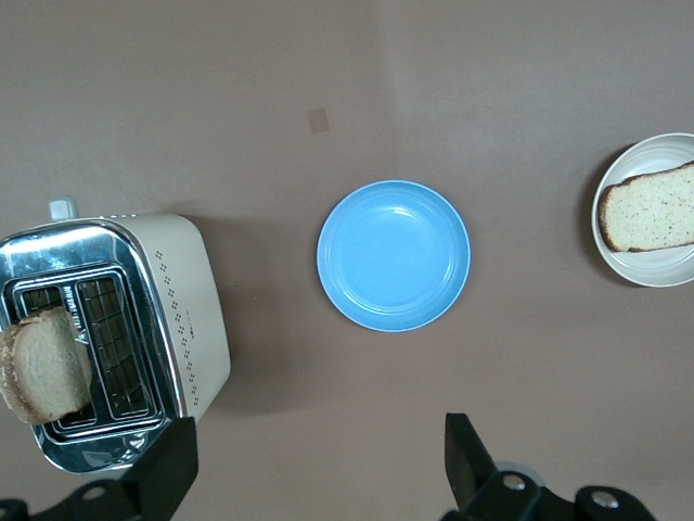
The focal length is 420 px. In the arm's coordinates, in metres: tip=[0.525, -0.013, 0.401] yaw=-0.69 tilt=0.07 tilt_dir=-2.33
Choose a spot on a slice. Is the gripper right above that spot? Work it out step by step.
Slice: at (45, 366)
Going straight down, the gripper lands at: (344, 263)
Offset right in the picture ~ -0.270 m
Offset up in the picture ~ -0.058 m
Picture right, in the arm's axes = (cos(yaw), sin(yaw)) = (cos(-0.69), sin(-0.69)) = (0.771, -0.637)
Picture up, in the arm's axes = (-sin(yaw), cos(yaw)) = (0.637, 0.771)
Move = offset right * picture right + offset up * picture up = -0.270 * (0.771, -0.637) + (-0.058) * (0.637, 0.771) = (-0.245, 0.127) m
New position = tip + move = (0.525, -0.013) + (-0.245, 0.127) = (0.280, 0.114) m
Length of the move = sqrt((-0.245)**2 + 0.127**2) = 0.276 m
Lined up (within 0.02 m)? 0.276 >= 0.02, so no
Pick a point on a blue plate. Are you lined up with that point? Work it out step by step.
Blue plate: at (394, 243)
Going straight down, the gripper lands at: (344, 263)
Offset right in the picture ~ 0.066 m
Offset up in the picture ~ 0.025 m
Picture right, in the arm's axes = (cos(yaw), sin(yaw)) = (cos(-0.69), sin(-0.69)) = (0.771, -0.637)
Picture up, in the arm's axes = (-sin(yaw), cos(yaw)) = (0.637, 0.771)
Move = offset right * picture right + offset up * picture up = 0.066 * (0.771, -0.637) + 0.025 * (0.637, 0.771) = (0.067, -0.023) m
New position = tip + move = (0.525, -0.013) + (0.067, -0.023) = (0.592, -0.036) m
Length of the move = sqrt(0.067**2 + (-0.023)**2) = 0.071 m
Lined up (within 0.02 m)? 0.071 >= 0.02, so no
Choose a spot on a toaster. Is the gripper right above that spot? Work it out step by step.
Toaster: at (131, 279)
Going straight down, the gripper lands at: (344, 263)
Offset right in the picture ~ -0.193 m
Offset up in the picture ~ 0.017 m, after correcting for the viewing angle (in raw pixels, the point is below the landing spot)
Picture right, in the arm's axes = (cos(yaw), sin(yaw)) = (cos(-0.69), sin(-0.69)) = (0.771, -0.637)
Picture up, in the arm's axes = (-sin(yaw), cos(yaw)) = (0.637, 0.771)
Move = offset right * picture right + offset up * picture up = -0.193 * (0.771, -0.637) + 0.017 * (0.637, 0.771) = (-0.138, 0.136) m
New position = tip + move = (0.525, -0.013) + (-0.138, 0.136) = (0.387, 0.123) m
Length of the move = sqrt((-0.138)**2 + 0.136**2) = 0.194 m
Lined up (within 0.02 m)? 0.194 >= 0.02, so no
